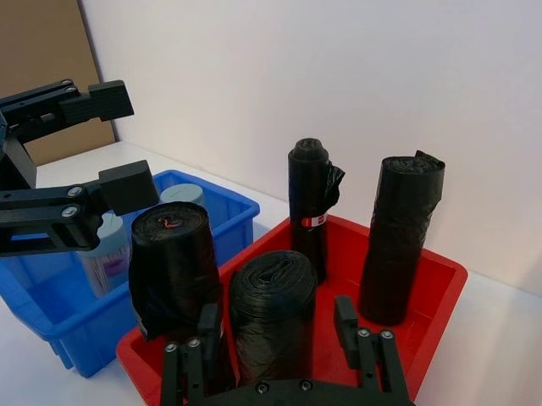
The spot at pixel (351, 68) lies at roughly 379 mm from the camera.
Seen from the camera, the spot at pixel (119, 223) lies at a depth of 342 mm.
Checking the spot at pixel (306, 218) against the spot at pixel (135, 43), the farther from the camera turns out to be the spot at pixel (135, 43).
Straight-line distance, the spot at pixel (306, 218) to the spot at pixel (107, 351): 214 mm.
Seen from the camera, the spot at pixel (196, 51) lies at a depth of 525 mm.
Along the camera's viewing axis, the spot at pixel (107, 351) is 291 mm out.
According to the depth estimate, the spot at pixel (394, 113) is 369 mm from the camera.
